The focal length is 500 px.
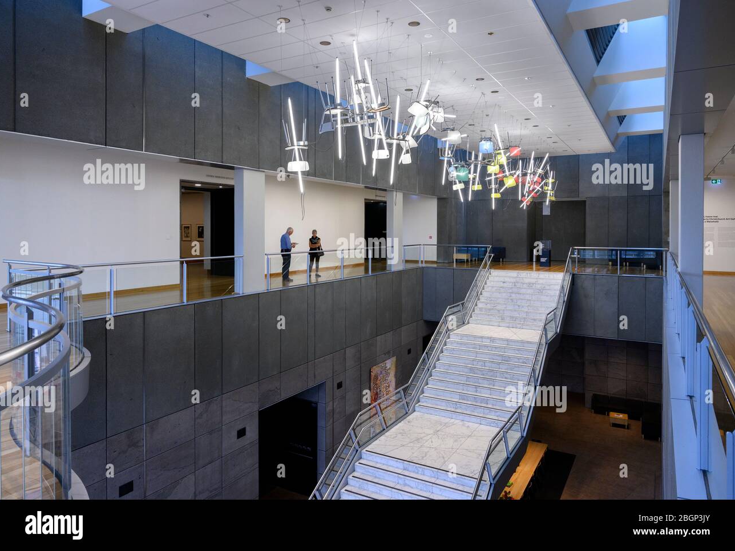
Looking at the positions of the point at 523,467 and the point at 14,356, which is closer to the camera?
the point at 14,356

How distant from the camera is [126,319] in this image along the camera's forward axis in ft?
24.5

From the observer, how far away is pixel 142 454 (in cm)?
769

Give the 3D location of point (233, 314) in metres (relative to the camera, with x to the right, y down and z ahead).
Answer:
(-2.53, 0.74, 9.47)

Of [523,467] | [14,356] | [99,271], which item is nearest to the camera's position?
[14,356]

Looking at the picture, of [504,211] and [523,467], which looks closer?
[523,467]

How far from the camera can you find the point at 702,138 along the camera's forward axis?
7.36m

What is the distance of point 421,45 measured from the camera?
8.75m

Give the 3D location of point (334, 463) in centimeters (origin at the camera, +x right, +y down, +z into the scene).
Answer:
(-59, 336, 892)

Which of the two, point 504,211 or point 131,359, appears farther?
point 504,211

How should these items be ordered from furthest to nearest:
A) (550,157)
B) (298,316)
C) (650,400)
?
(550,157), (650,400), (298,316)

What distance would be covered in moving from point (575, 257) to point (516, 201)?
20.4ft

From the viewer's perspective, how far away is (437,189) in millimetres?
19250

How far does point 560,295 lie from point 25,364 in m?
12.5

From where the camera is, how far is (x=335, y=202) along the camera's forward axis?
17469mm

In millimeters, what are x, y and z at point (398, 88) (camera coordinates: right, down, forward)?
(702, -4220, 11289)

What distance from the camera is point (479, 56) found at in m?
9.21

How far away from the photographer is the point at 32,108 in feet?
22.6

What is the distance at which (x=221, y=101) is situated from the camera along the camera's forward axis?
9.77 m

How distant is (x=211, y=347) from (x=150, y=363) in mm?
1298

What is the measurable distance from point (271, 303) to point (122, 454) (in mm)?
4020

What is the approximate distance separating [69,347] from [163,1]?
5.82m

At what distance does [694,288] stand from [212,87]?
8.82 metres
